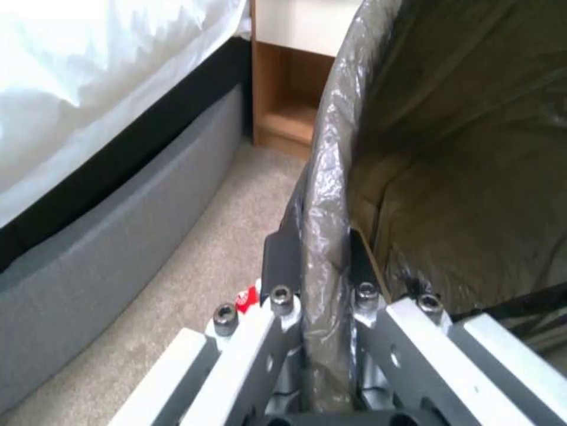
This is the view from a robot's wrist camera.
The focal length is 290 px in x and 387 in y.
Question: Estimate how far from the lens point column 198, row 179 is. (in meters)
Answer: Roughly 0.755 meters.

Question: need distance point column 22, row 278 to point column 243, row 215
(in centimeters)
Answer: Roughly 49.4 centimeters.

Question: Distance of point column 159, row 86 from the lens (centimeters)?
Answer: Roughly 54.8 centimeters.

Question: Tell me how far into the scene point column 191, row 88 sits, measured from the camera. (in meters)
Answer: Roughly 0.671 meters.

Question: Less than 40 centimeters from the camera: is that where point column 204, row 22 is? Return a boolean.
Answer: False

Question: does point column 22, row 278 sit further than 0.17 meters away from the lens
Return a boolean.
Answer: True

